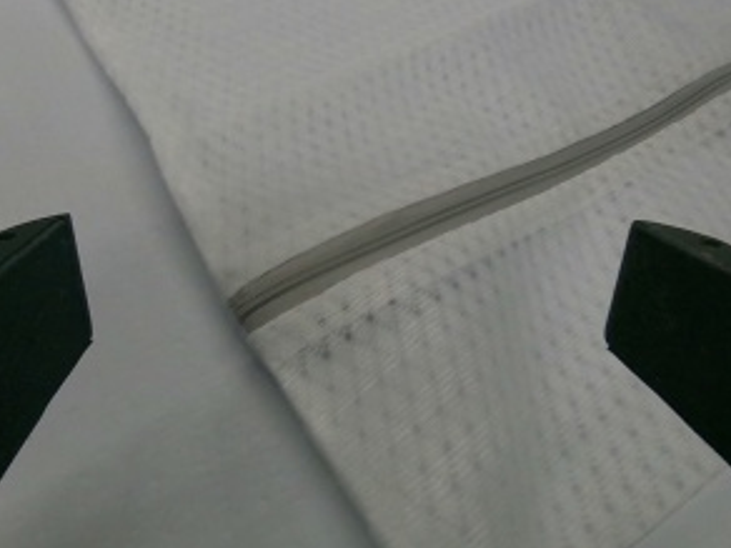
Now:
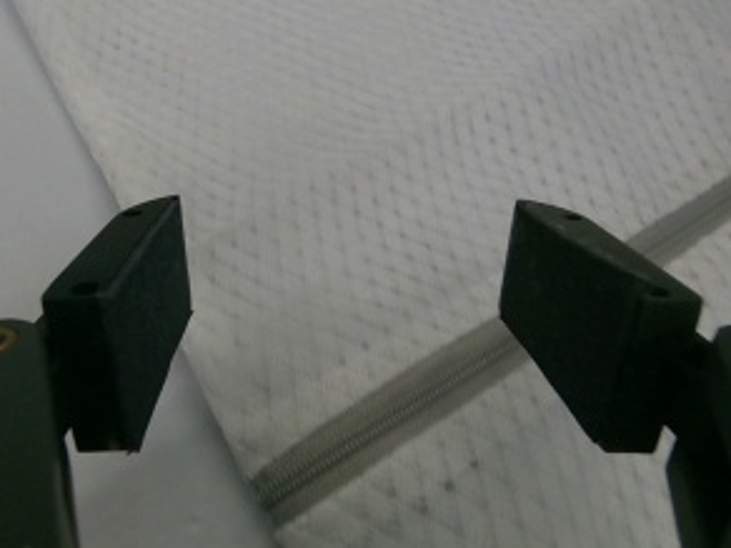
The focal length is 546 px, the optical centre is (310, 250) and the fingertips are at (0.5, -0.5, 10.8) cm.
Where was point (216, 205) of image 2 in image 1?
[211, 113]
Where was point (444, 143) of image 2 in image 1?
[405, 76]
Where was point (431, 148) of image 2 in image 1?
[394, 80]
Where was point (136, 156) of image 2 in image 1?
[144, 76]
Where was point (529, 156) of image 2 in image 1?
[475, 89]
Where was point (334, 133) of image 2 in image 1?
[311, 69]
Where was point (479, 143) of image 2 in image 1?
[434, 78]
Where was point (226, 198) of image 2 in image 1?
[219, 110]
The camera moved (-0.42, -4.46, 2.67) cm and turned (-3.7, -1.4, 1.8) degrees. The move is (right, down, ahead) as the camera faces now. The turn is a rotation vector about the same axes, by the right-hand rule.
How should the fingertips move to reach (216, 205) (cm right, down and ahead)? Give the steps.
Match in image 1: (211, 113)
Lens distortion: small
Corrected for the turn = (211, 113) rotated by (3.7, 1.4, -1.8) degrees = (218, 79)
Disparity in y = 79 - 205 = -126 px
Pixels from centre = 79 - 250 = -171 px
Depth = (focal length * move down - pixels from centre * move ahead) / disparity = (546 * (-4.46) - (-171) * 2.67) / (-126) = (-2435.16 - (-456.57)) / (-126) = -1978.59 / (-126) = 15.7 cm
Right of the camera = (x - centre x) * depth / focal length = (216 - 310) * 15.7 / 546 = -2.7 cm
Down from the camera = (y - centre y) * depth / focal length = (205 - 250) * 15.7 / 546 = -1.3 cm
Offset = (right, down, depth) - fingertips = (-2.7, -1.3, 15.7) - (0.5, -0.5, 10.8) = (-3.2, -0.8, 4.9) cm
Between the fingers? no
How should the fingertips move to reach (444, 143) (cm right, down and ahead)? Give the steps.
Match in image 1: (405, 76)
Lens distortion: small
Corrected for the turn = (405, 76) rotated by (3.7, 1.4, -1.8) degrees = (415, 32)
Disparity in y = 32 - 143 = -111 px
Pixels from centre = 32 - 250 = -218 px
Depth = (focal length * move down - pixels from centre * move ahead) / disparity = (546 * (-4.46) - (-218) * 2.67) / (-111) = (-2435.16 - (-582.06)) / (-111) = -1853.1 / (-111) = 16.7 cm
Right of the camera = (x - centre x) * depth / focal length = (444 - 310) * 16.7 / 546 = 4.1 cm
Down from the camera = (y - centre y) * depth / focal length = (143 - 250) * 16.7 / 546 = -3.3 cm
Offset = (right, down, depth) - fingertips = (4.1, -3.3, 16.7) - (0.5, -0.5, 10.8) = (3.6, -2.8, 5.9) cm
Between the fingers? no
